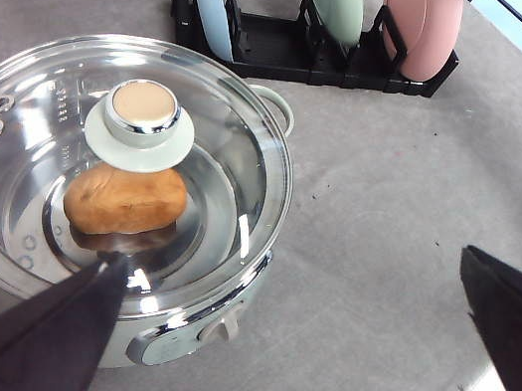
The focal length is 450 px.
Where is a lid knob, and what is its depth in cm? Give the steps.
Pixel: (141, 107)
Edge pixels: (107, 95), (173, 164)
Span in the image = sqrt((173 - 107)^2 + (164 - 95)^2) = 95 px
True span ≈ 6.0 cm
Depth = focal length * true span / span in the image = 450 * 6.0 / 95 = 28.4 cm
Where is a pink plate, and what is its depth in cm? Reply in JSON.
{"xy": [423, 8], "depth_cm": 59.6}
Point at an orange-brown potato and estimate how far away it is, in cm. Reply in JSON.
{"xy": [125, 198], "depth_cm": 35.6}
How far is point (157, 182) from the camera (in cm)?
36.9
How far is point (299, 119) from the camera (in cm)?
61.0
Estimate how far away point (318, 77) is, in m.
0.65
